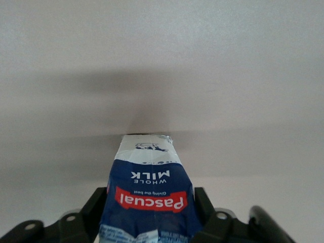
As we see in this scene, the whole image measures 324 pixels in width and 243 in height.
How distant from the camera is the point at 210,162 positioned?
1.034ft

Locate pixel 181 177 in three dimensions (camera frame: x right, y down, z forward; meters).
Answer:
(0.013, 0.040, 0.143)

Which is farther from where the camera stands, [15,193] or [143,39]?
[15,193]

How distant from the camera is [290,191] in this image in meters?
0.34

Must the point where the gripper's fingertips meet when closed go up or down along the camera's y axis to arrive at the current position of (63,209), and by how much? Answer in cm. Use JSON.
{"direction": "down", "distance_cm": 9.2}

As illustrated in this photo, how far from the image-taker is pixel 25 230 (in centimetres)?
9.8

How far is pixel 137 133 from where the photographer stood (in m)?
0.30

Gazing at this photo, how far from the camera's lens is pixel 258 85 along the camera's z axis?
275 mm

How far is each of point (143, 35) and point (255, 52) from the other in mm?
150

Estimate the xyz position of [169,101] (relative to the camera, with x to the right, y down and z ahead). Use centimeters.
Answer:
(0.9, -2.9, 28.1)

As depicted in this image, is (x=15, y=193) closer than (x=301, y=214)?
Yes

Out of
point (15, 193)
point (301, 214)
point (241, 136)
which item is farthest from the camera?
point (301, 214)

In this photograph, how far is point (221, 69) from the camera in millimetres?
267

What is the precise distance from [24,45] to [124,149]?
0.661ft

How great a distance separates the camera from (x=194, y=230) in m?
0.11

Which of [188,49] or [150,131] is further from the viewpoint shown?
[150,131]

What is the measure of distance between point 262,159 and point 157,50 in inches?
9.31

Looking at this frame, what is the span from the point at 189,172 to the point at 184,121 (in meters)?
0.09

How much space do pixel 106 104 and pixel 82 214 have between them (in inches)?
7.32

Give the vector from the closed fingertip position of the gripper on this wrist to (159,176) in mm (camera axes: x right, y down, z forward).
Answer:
(8, -21, -24)

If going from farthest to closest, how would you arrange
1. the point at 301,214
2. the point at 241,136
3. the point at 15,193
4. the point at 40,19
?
the point at 301,214 > the point at 15,193 > the point at 241,136 > the point at 40,19

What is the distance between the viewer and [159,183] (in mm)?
133

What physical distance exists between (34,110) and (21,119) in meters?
0.03

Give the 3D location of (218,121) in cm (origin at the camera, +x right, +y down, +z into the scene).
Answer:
(8.3, -0.2, 29.2)

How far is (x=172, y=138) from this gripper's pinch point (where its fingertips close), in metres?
0.14

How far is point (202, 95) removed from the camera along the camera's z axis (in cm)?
27.9

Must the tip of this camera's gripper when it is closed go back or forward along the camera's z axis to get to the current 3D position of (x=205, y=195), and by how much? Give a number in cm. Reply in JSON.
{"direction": "back", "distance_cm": 2.5}
